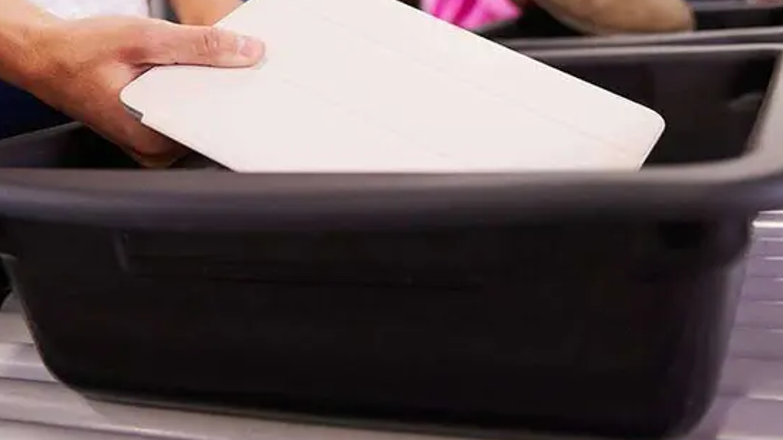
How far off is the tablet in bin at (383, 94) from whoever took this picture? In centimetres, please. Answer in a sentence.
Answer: The z-distance from the camera to the tablet in bin at (383, 94) is 81.2 centimetres.
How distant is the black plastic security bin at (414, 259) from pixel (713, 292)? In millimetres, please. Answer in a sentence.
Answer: A string stretched from pixel (713, 292) to the black plastic security bin at (414, 259) would measure 136 millimetres.
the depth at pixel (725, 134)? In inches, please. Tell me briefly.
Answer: Pixel (725, 134) has a depth from the camera of 44.3 inches.
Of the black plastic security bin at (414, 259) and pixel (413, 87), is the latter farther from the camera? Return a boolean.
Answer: true
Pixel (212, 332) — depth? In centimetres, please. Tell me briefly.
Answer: Pixel (212, 332) sits 76.6 centimetres from the camera.
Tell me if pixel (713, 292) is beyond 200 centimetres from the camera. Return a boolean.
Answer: false
